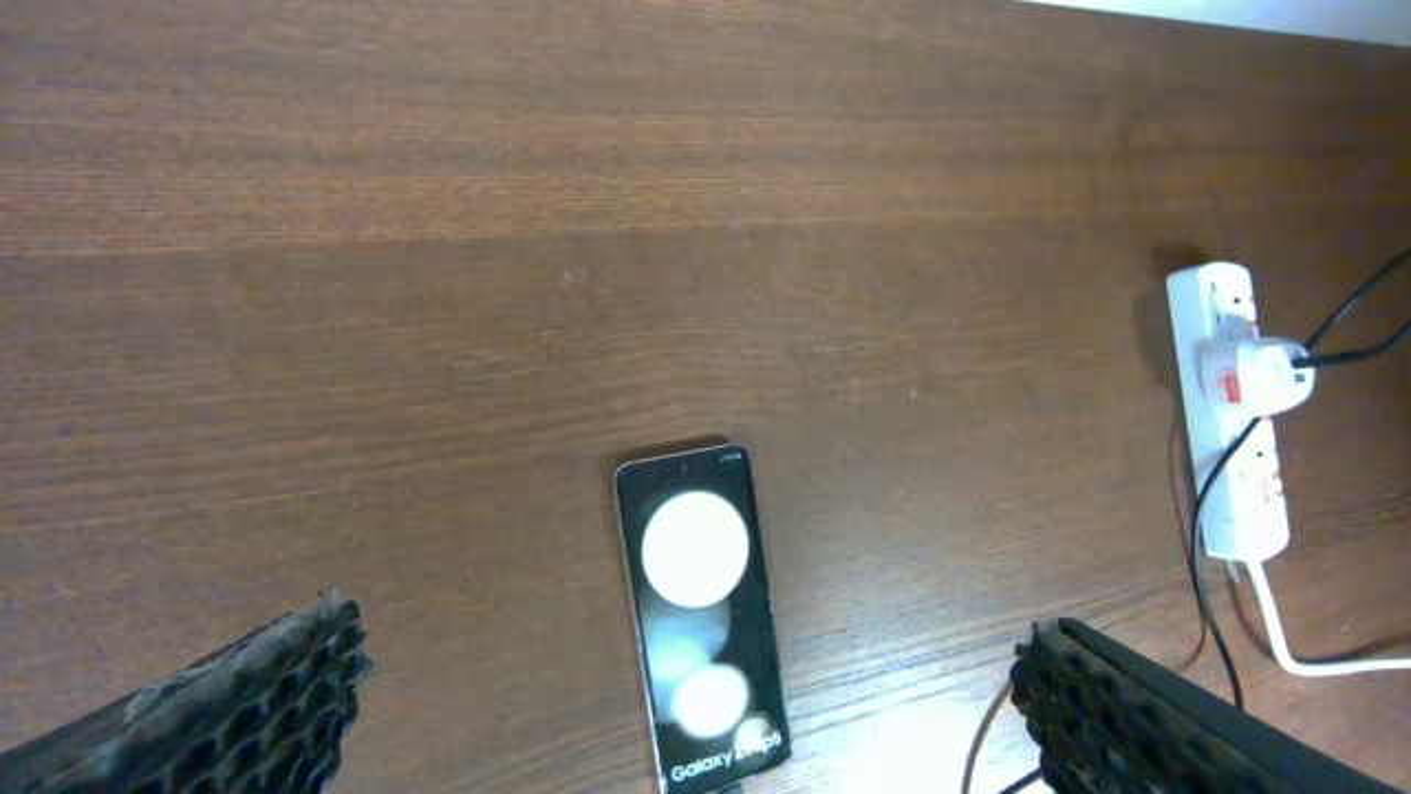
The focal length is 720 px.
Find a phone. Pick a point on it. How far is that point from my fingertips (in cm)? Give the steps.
Where the fingertips would meet: at (699, 651), depth ≈ 9.5 cm
Phone: at (693, 548), depth ≈ 35.1 cm
Forward = object depth − fingertip depth = 35.1 − 9.5 = 25.6 cm
Right of the fingertips ≈ -0.6 cm
Down from the fingertips ≈ 4.0 cm
Total distance = √(forward² + right² + down²) = √(25.6² + (-0.6)² + 4.0²) = 25.9 cm
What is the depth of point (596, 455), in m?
0.34
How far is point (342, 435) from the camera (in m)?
0.30
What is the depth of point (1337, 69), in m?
0.62
